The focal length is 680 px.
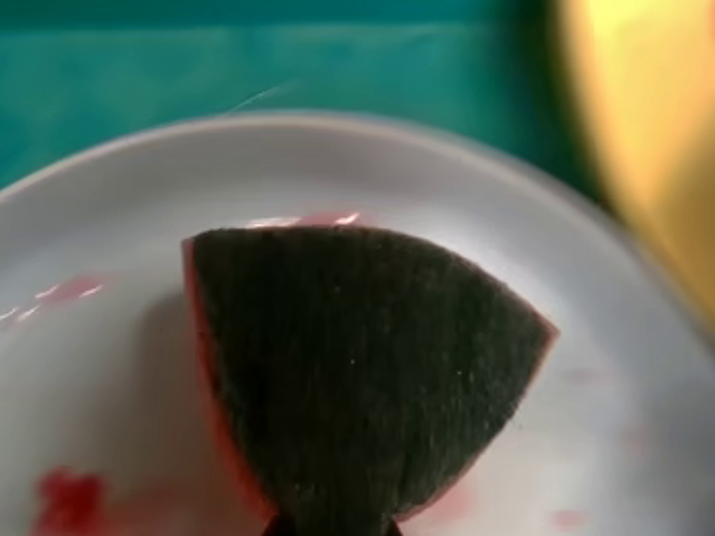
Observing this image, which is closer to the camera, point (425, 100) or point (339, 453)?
point (339, 453)

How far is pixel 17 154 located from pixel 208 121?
1.45 inches

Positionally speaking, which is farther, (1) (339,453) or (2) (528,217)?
(2) (528,217)

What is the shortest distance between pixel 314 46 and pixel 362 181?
1.19 inches

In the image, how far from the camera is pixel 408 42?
146 mm

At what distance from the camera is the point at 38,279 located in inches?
4.93

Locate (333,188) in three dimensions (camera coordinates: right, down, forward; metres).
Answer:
(-0.005, -0.016, 0.138)

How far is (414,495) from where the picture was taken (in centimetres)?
8.3

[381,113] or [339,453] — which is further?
[381,113]

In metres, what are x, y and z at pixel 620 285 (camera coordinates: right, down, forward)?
(0.054, 0.004, 0.142)

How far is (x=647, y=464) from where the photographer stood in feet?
0.466

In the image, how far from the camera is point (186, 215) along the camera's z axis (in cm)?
13.2

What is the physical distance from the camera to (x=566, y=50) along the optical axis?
0.489ft

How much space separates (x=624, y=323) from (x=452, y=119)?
56 millimetres

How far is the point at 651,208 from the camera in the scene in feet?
0.477

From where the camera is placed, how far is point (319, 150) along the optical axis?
0.135m

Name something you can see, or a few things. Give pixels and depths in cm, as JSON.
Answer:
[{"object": "sponge", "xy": [358, 368], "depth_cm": 8.4}]
